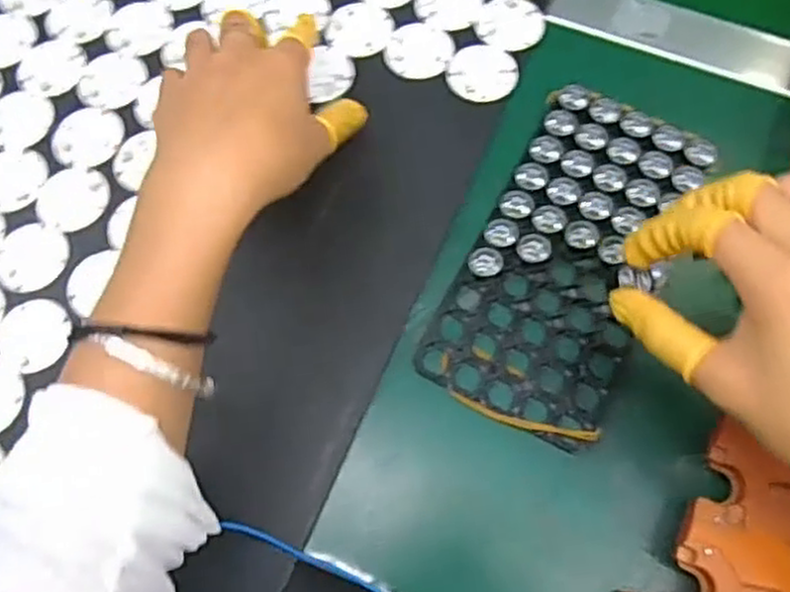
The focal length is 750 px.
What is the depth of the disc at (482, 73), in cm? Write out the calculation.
Endpoints: (445, 73), (519, 73)
Physical size ~ 4.5 cm
Apparent size = 519 - 445 = 74 px
Depth = focal length * physical size / apparent size = 750 * 4.5 / 74 = 45.6 cm
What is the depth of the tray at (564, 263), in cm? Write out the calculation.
Endpoints: (630, 108), (495, 421)
Physical size ~ 18.8 cm
Apparent size = sqrt((630 - 495)**2 + (421 - 108)**2) = 341 px
Depth = focal length * physical size / apparent size = 750 * 18.8 / 341 = 41.3 cm
